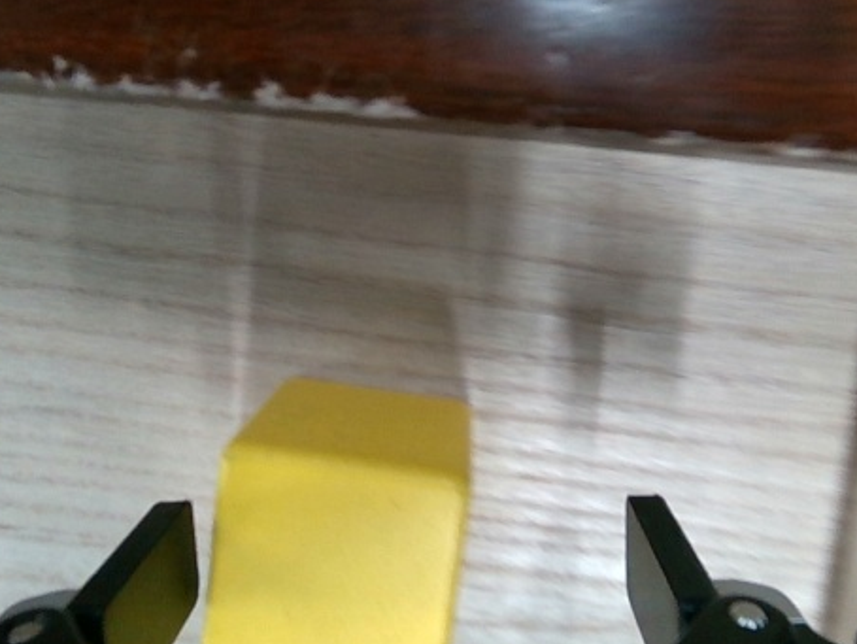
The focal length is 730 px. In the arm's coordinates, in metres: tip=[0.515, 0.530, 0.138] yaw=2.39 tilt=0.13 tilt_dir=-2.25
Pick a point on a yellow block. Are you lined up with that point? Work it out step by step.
Yellow block: at (348, 535)
Spot straight below the gripper: (411, 510)
Gap right in the image: about -0.010 m
Gap up in the image: about 0.005 m, ignoring height (the point only appears below the landing spot because of the viewpoint)
Image right, in the arm's axes = (cos(yaw), sin(yaw)) = (cos(2.39), sin(2.39)) = (-0.731, 0.683)
Image up, in the arm's axes = (-sin(yaw), cos(yaw)) = (-0.683, -0.731)
Move = gap right * image right + gap up * image up = -0.010 * (-0.731, 0.683) + 0.005 * (-0.683, -0.731) = (0.004, -0.010) m
New position = tip + move = (0.515, 0.530) + (0.004, -0.010) = (0.519, 0.520) m
Distance to move = sqrt(0.004^2 + (-0.010)^2) = 0.011 m
Lined up (within 0.02 m)? 0.011 < 0.02, so yes
